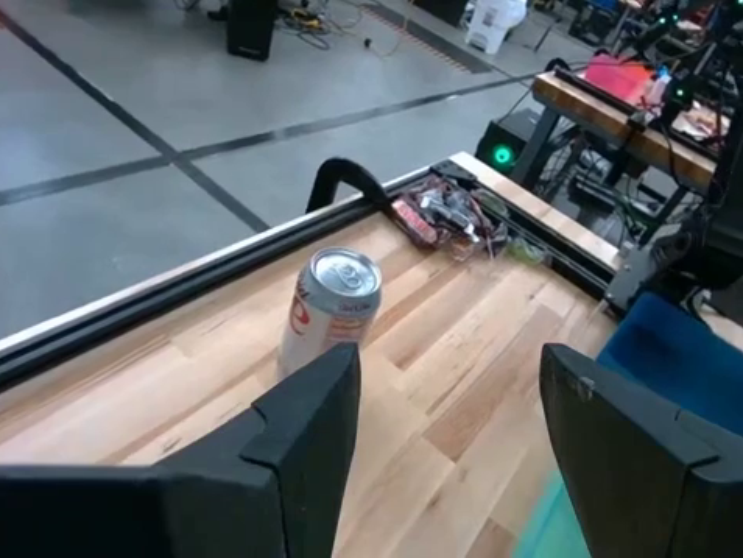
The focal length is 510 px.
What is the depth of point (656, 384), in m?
0.61
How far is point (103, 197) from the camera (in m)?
1.83
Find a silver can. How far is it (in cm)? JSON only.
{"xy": [337, 306], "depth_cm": 36.5}
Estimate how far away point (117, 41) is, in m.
2.81
